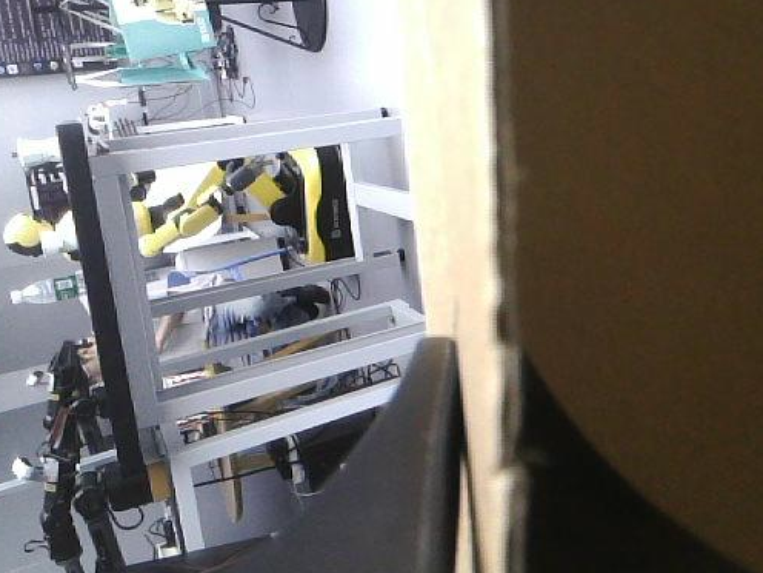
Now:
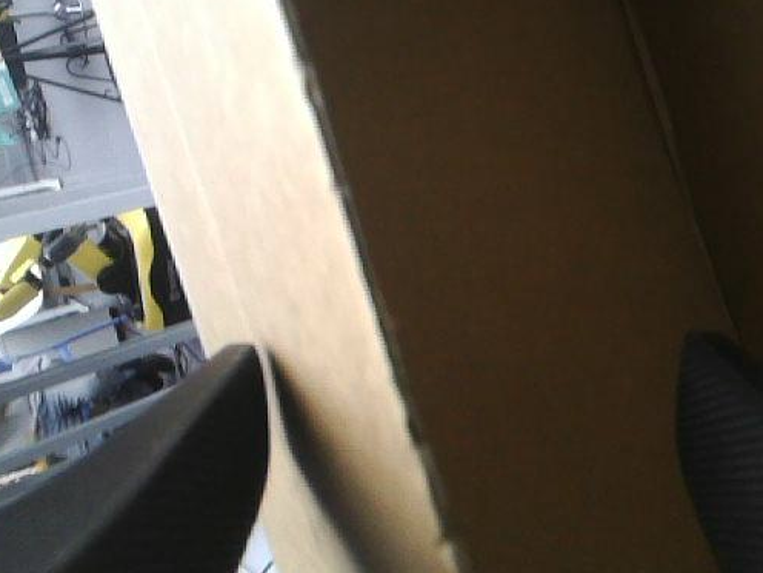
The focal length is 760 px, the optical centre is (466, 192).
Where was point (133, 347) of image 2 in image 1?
[295, 276]
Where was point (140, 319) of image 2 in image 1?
[304, 251]
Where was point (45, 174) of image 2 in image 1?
[231, 111]
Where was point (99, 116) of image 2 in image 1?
[283, 60]
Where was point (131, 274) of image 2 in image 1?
[300, 209]
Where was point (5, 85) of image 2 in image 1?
[204, 24]
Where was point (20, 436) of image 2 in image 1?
[193, 343]
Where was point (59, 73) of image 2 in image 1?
[250, 17]
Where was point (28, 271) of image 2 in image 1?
[211, 196]
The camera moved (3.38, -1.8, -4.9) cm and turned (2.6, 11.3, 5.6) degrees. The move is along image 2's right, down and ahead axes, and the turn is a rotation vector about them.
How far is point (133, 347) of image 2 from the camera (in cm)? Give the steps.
Same point in image 1: (295, 276)
Lens distortion: small
Without the rotation = (295, 276) rotated by (-2.6, -11.3, -5.6) degrees = (138, 343)
Disparity in x = 138 - 133 = 5 px, too small to triangulate
Depth ≈ 282.3 cm
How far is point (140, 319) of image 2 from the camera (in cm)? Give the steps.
Same point in image 1: (304, 251)
Lens distortion: small
Without the rotation = (304, 251) rotated by (-2.6, -11.3, -5.6) degrees = (146, 315)
Disparity in x = 146 - 140 = 6 px, too small to triangulate
Depth ≈ 340.5 cm
